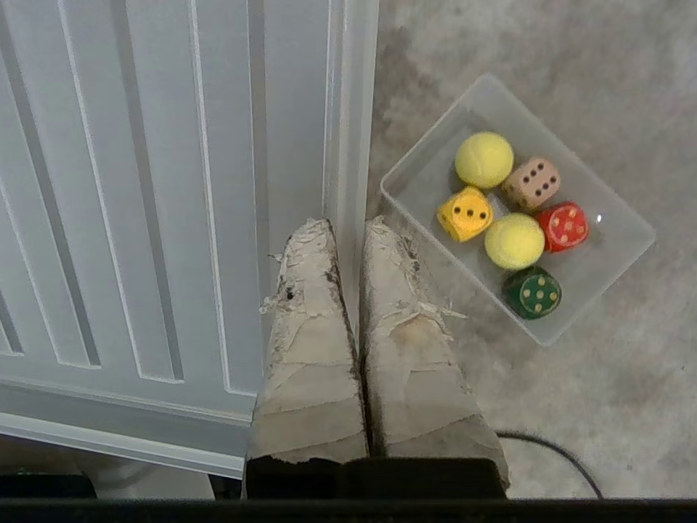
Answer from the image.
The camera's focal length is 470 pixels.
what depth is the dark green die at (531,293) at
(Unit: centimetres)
52.2 cm
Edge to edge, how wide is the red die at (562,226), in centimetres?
4.9 cm
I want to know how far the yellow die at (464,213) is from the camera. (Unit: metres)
0.526 m
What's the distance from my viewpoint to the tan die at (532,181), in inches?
20.6 in
